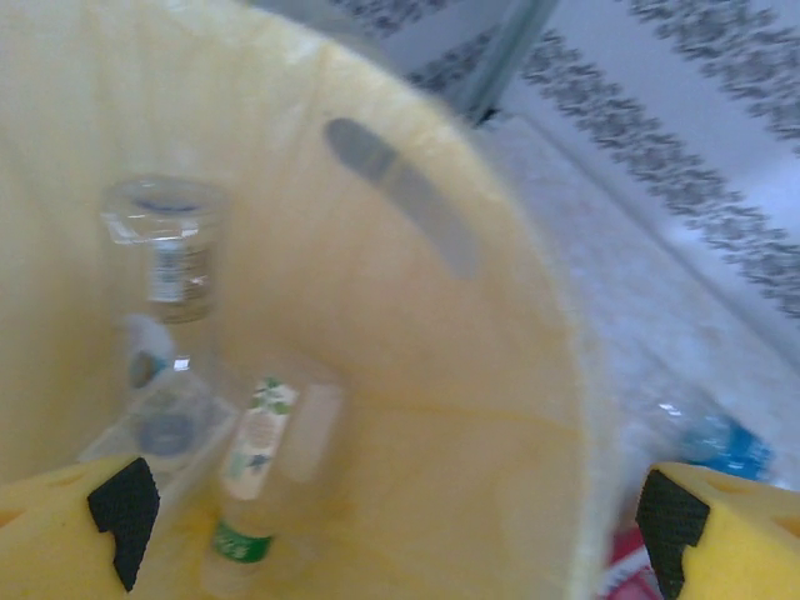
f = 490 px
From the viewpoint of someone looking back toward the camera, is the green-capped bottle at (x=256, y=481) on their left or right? right
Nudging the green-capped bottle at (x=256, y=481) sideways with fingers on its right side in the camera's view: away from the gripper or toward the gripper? away from the gripper
